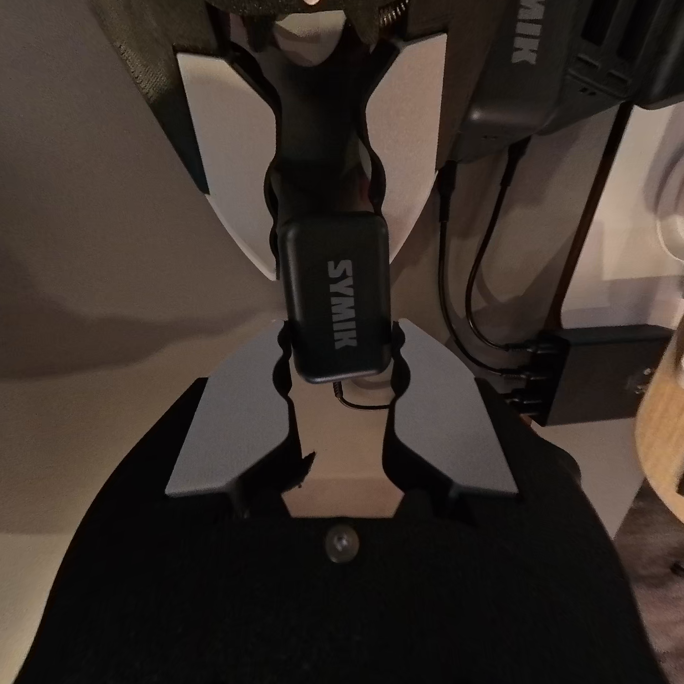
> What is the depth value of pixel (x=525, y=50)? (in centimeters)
10.8 cm
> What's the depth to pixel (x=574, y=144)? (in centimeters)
18.1 cm
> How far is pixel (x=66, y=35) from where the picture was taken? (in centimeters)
12.9 cm
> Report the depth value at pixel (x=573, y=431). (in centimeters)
25.4 cm
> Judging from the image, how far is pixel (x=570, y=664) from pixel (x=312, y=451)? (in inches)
7.4 in
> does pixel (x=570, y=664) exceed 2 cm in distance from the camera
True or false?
true
